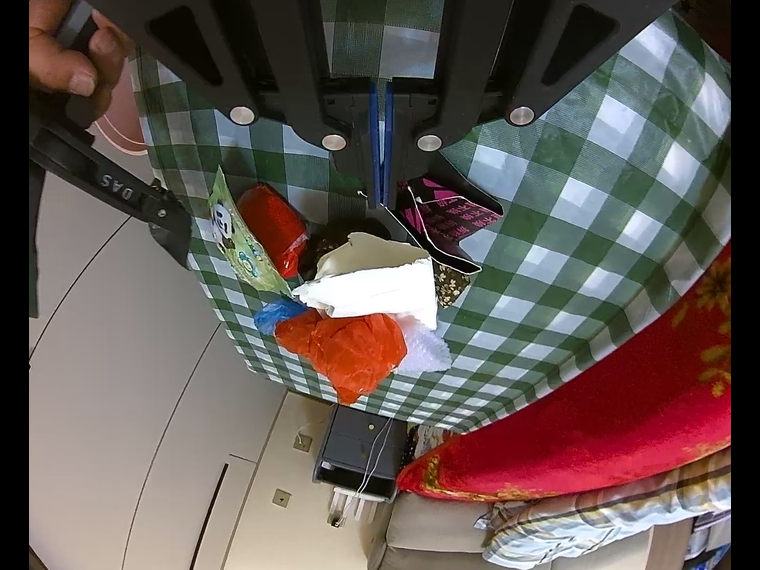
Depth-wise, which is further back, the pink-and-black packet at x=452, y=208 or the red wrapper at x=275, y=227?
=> red wrapper
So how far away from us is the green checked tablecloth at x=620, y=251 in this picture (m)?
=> 0.163
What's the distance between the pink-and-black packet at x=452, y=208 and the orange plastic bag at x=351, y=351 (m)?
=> 0.108
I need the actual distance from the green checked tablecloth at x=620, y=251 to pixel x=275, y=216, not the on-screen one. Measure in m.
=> 0.257
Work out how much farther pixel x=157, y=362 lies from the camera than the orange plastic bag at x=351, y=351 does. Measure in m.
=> 0.311
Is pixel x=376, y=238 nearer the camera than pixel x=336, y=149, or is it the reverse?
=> pixel x=336, y=149
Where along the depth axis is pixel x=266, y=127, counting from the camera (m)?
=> 0.165
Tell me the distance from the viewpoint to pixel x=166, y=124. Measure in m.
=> 0.172
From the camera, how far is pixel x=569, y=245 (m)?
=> 0.176
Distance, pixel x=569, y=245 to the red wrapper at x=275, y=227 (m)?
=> 0.212
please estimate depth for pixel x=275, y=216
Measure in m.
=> 0.201
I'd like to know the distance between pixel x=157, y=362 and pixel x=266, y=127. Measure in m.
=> 0.599
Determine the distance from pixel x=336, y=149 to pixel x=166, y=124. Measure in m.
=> 0.211
